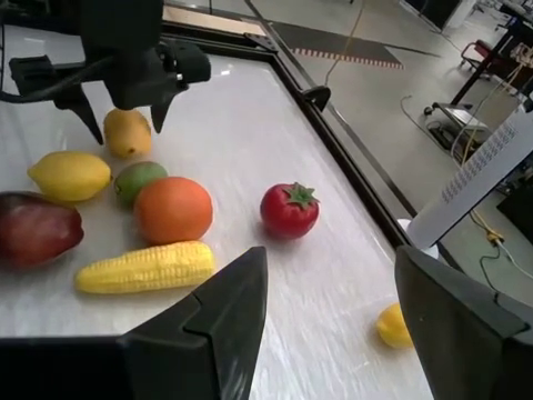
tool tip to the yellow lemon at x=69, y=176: 336mm.
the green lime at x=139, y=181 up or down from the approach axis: Down.
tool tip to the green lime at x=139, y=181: 327mm.
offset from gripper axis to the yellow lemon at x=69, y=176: 234mm to the left, then 44mm down.
